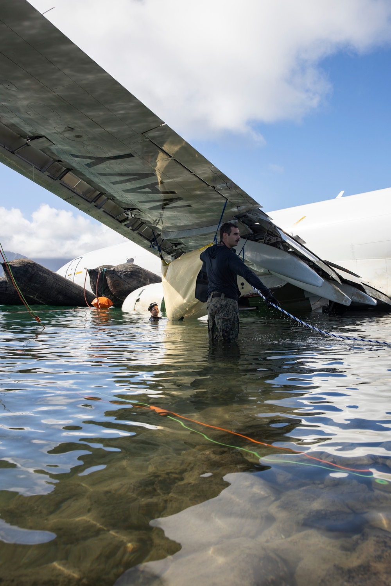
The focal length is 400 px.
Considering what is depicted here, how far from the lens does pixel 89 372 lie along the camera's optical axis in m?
4.75

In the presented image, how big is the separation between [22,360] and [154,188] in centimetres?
670

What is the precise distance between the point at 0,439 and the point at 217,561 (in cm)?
172

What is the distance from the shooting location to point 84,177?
36.7 feet

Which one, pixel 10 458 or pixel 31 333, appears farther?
pixel 31 333

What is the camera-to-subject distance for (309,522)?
1.59m

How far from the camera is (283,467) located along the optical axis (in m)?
2.09

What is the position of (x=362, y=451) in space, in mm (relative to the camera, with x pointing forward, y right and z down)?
(2291, 958, 909)

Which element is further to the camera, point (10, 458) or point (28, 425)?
point (28, 425)

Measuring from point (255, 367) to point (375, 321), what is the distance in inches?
326

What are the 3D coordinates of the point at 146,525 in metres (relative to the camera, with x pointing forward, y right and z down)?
(1.60, -0.19, 0.93)

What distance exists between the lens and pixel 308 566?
1.35 m

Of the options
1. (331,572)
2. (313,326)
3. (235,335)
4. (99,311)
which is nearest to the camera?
(331,572)

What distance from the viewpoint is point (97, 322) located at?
1316 centimetres

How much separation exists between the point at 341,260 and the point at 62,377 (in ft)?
55.5

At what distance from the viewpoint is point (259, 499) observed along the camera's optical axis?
179cm

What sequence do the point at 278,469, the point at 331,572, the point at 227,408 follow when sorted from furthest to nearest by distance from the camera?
the point at 227,408, the point at 278,469, the point at 331,572

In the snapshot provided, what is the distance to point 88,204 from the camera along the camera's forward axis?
12.2m

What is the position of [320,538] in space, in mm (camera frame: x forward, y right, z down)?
(1487, 466, 916)

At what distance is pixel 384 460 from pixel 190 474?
105 cm

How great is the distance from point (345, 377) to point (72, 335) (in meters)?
6.56

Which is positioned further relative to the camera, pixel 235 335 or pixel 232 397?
pixel 235 335

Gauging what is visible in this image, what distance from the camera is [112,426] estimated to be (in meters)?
2.81
